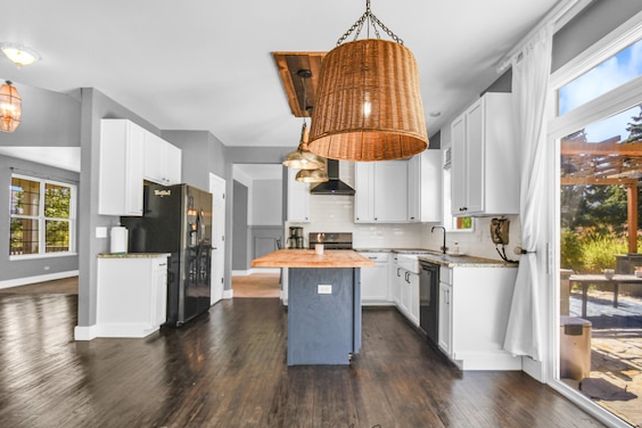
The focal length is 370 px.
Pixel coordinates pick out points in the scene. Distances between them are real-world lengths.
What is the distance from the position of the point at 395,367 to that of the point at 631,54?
2762 mm

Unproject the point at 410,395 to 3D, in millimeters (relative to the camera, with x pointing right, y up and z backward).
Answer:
(635, -1284, -2636)

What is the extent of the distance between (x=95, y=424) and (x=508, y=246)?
341 centimetres

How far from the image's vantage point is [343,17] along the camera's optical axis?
2717 millimetres

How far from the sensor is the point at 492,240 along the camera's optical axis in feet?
12.1

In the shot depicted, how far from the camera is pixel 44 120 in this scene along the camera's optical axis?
625 cm

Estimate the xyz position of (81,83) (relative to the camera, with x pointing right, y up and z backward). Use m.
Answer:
(-2.53, 1.38, -4.04)

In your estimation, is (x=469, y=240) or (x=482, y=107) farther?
(x=469, y=240)

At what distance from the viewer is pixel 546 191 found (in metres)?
2.85

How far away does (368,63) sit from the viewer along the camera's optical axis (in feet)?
4.15

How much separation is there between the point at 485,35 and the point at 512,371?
275 centimetres

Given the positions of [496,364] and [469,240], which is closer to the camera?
[496,364]

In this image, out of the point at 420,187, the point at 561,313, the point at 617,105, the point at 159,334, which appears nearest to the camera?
the point at 617,105

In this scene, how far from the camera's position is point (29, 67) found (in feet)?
12.0

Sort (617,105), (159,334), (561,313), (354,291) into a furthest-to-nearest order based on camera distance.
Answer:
(159,334) → (354,291) → (561,313) → (617,105)

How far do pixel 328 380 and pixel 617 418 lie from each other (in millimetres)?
1856

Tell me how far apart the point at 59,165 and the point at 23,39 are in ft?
19.7

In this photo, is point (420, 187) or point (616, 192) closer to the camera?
point (616, 192)

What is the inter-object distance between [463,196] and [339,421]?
7.64 feet

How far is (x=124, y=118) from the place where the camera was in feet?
15.3

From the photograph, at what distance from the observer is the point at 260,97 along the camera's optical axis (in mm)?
4333

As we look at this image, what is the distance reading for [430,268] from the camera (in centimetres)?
371

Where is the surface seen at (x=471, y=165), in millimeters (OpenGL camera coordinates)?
(1395, 447, -3406)
